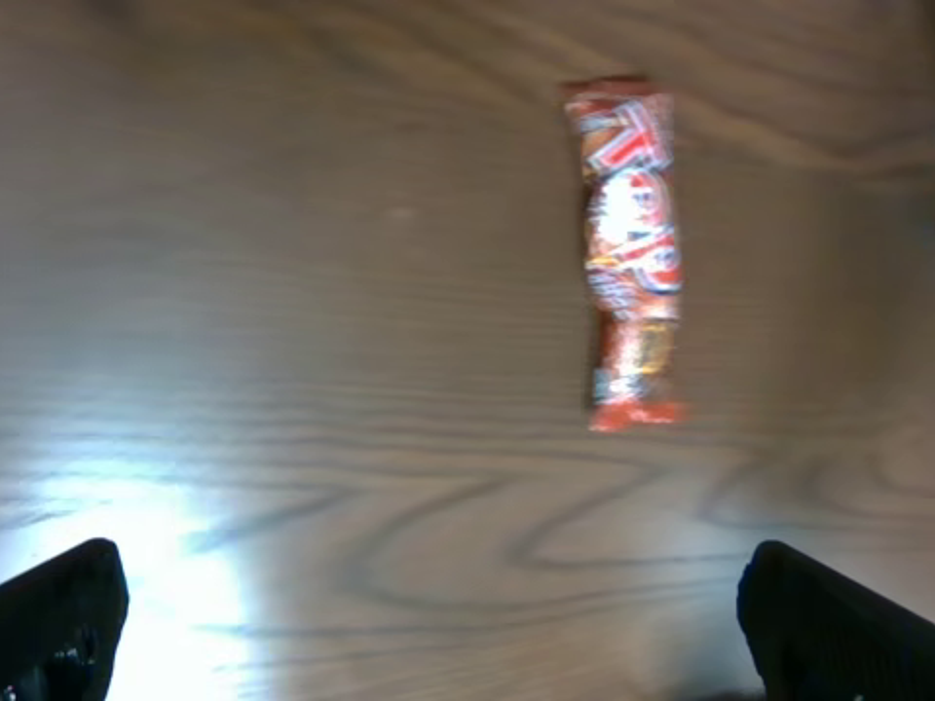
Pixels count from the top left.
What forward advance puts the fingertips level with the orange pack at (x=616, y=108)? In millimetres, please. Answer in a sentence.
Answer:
In the gripper's forward direction, the gap from the tips to the orange pack at (x=616, y=108) measures 244mm.
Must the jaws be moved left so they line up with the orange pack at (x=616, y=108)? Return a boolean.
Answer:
False
